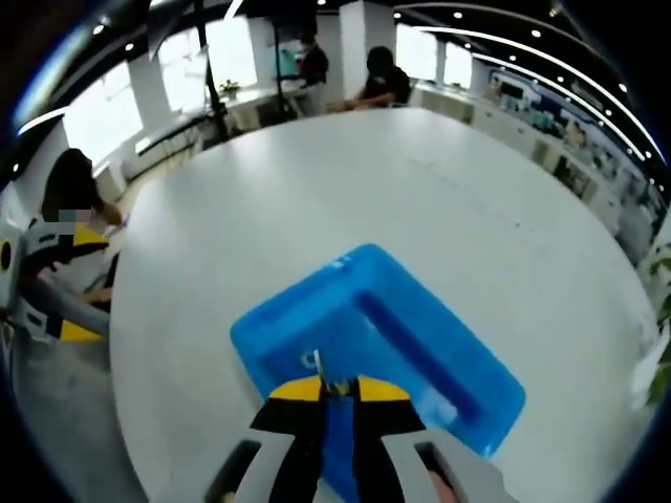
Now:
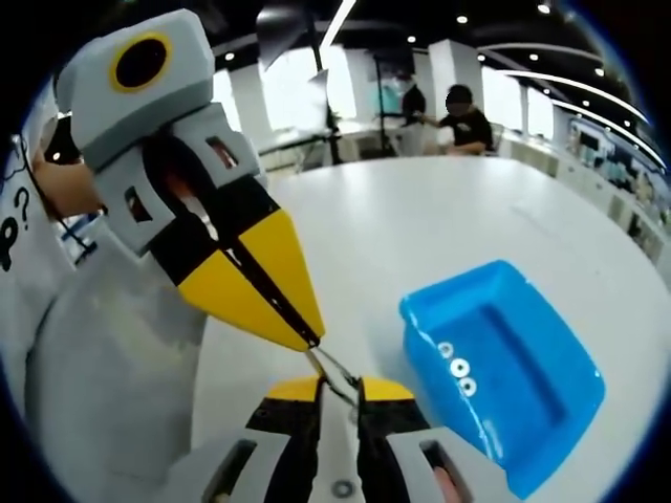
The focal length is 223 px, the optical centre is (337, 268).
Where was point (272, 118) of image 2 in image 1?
[171, 100]
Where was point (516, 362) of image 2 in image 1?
[406, 358]
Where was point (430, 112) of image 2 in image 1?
[334, 71]
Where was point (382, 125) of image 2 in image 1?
[279, 88]
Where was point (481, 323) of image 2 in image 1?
[355, 317]
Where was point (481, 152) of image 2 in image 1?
[389, 103]
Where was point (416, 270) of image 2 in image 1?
[281, 261]
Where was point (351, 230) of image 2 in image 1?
[218, 223]
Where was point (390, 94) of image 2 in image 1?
[288, 58]
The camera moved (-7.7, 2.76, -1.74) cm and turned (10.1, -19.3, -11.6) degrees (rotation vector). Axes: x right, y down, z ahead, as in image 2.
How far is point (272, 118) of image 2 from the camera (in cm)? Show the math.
Same point in image 1: (171, 100)
Lens distortion: too large to triangulate
Estimated depth ≈ 324.2 cm
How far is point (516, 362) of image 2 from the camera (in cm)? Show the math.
Same point in image 1: (406, 358)
Lens distortion: too large to triangulate
Estimated depth ≈ 14.1 cm
